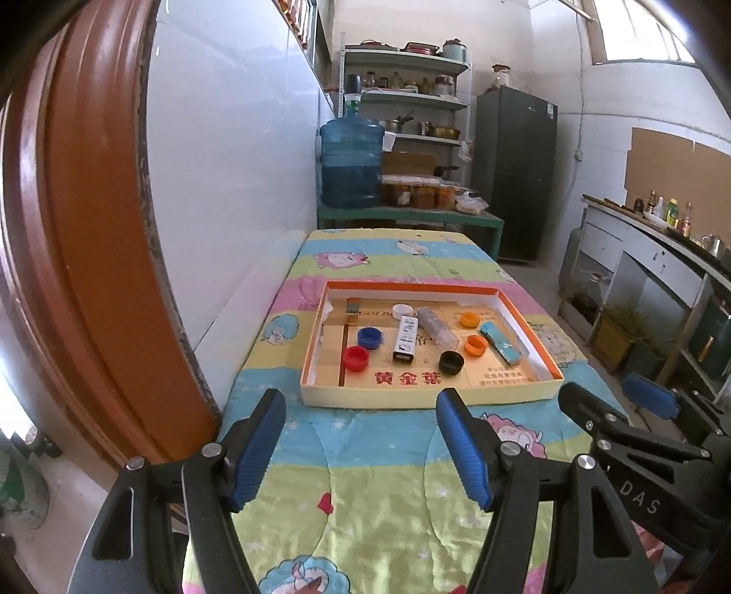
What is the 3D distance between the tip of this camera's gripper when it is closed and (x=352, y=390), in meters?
0.133

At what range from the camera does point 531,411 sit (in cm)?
26.4

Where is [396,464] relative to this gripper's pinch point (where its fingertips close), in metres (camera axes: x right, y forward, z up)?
(0.031, 0.094, -0.094)

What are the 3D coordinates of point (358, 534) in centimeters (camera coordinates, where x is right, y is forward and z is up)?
(-0.3, 16.8, -16.5)

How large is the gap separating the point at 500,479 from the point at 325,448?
0.660ft

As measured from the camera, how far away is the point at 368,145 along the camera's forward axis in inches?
37.98

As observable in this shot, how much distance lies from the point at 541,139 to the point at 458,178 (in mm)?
805

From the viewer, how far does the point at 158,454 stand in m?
0.169

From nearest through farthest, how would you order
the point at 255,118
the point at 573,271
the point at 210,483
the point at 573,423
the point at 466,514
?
the point at 210,483 < the point at 466,514 < the point at 573,423 < the point at 255,118 < the point at 573,271

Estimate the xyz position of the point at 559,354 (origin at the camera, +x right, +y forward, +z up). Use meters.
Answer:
(0.301, 0.349, -0.054)

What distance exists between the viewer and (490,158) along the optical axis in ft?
5.606

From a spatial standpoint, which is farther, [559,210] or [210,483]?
[559,210]

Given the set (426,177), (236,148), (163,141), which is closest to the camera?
(163,141)

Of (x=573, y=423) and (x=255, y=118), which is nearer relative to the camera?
(x=573, y=423)

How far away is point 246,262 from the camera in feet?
1.158

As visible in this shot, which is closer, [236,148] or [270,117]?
[236,148]

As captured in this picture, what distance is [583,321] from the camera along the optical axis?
3.977 ft

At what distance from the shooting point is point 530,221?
1.925 m

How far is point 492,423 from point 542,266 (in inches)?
97.11

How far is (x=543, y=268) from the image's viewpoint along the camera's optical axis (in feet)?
6.810

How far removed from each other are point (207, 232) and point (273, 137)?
0.303 metres

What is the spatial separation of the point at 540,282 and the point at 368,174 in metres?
1.595

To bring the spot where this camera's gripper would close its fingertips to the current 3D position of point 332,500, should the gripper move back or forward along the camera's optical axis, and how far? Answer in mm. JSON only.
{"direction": "forward", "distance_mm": 63}

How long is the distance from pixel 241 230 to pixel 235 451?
32.3 cm

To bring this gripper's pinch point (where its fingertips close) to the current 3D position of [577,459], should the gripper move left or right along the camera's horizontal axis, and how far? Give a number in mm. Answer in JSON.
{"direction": "right", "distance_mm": 67}

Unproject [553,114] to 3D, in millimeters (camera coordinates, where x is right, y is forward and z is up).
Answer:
(1497, 1348, 1590)

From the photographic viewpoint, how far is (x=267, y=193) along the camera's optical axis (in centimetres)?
42.5
